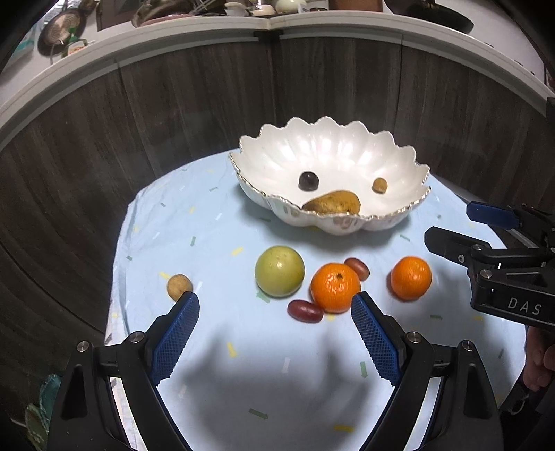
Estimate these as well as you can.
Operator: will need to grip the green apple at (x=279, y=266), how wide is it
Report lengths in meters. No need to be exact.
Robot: 0.05m.
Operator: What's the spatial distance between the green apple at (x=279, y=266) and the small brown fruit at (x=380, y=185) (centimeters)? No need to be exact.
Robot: 21cm.
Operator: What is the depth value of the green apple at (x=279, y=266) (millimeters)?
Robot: 182mm.
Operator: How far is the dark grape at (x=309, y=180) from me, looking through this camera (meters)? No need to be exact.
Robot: 0.29m.
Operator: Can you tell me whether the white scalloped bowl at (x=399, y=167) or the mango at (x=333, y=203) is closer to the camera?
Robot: The mango.
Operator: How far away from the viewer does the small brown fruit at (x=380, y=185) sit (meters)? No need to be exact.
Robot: 0.28m.
